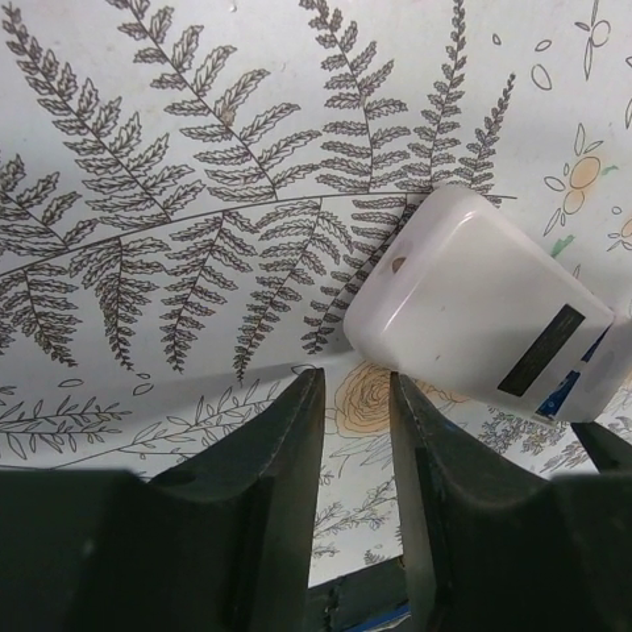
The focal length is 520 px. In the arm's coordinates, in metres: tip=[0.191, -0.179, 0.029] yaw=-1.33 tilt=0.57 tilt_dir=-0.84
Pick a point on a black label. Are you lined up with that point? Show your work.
Black label: pixel (569, 319)
Where the gripper would land: (333, 355)
Gap right in the image ≈ 0.078 m
Gap up in the image ≈ 0.002 m
Image right, in the arm's axes = (cos(yaw), sin(yaw)) = (cos(-1.33), sin(-1.33)) = (0.238, -0.971)
Image up, in the arm's axes = (-sin(yaw), cos(yaw)) = (0.971, 0.238)
Move = gap right × image right + gap up × image up = 0.078 × (0.238, -0.971) + 0.002 × (0.971, 0.238) = (0.021, -0.075) m
Goal = tip + move = (0.191, -0.179) + (0.021, -0.075) = (0.212, -0.254) m
Length of the move = √(0.021² + (-0.075)²) = 0.078 m
Lined up (within 0.02 m)? 0.078 ≥ 0.02, so no
